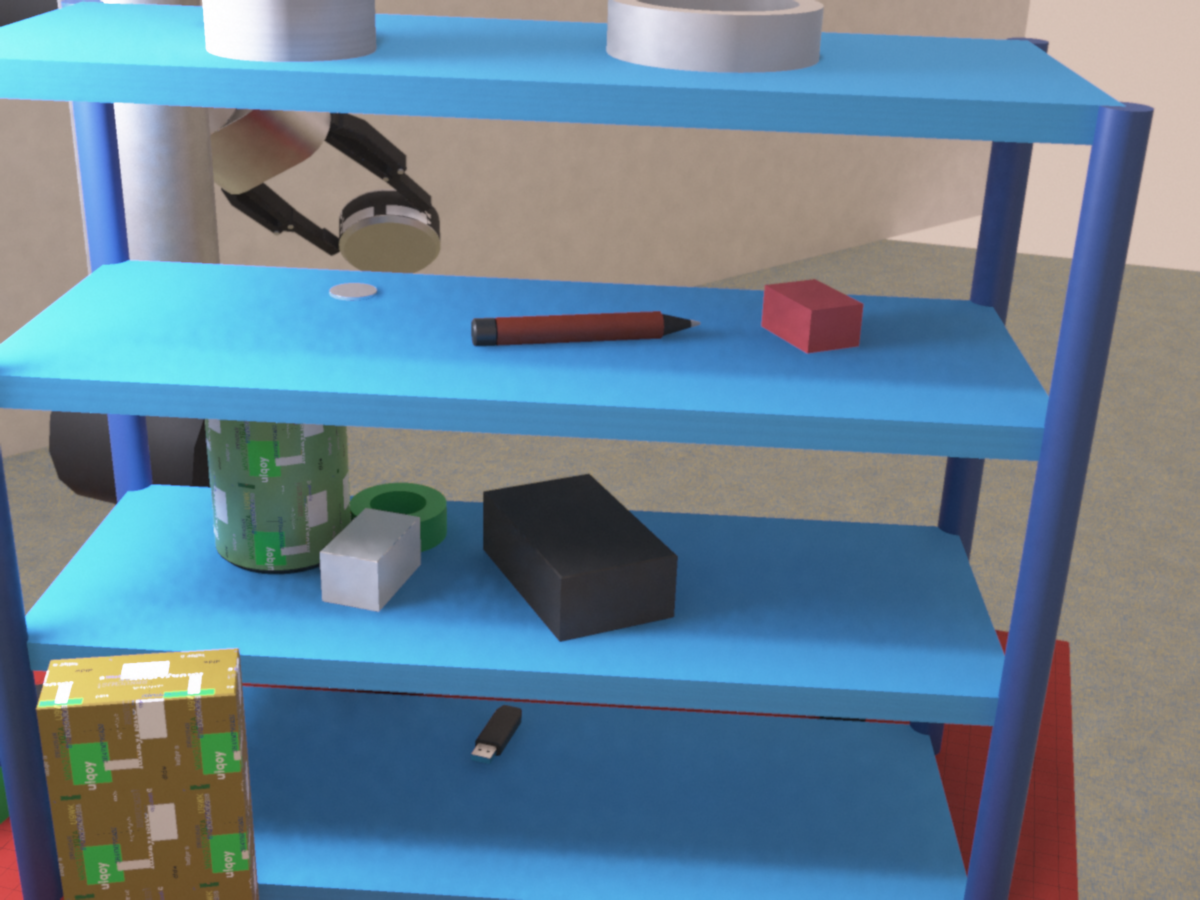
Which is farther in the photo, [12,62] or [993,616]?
[993,616]

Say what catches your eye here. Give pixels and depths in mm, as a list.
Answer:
- plug [497, 733]: 878 mm

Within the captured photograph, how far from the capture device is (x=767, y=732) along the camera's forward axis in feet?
2.97

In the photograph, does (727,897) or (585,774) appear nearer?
(727,897)

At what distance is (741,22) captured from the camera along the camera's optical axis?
616 mm

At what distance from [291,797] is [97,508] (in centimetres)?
247.6

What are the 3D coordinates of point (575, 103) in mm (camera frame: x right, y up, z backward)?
(-10, 141, -592)

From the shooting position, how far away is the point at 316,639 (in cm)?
72.2

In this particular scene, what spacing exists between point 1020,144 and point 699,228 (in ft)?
12.96

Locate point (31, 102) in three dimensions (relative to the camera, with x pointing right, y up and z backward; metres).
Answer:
(-1.227, 0.750, -3.137)

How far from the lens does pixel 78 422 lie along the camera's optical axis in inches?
38.29

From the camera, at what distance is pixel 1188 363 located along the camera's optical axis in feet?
13.82

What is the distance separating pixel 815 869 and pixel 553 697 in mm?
193

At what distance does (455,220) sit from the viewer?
4.00 m

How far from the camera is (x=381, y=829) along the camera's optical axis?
31.77 inches

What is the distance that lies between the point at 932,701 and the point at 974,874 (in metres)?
0.10

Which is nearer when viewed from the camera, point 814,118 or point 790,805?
point 814,118

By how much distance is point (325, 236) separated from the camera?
4.023 feet
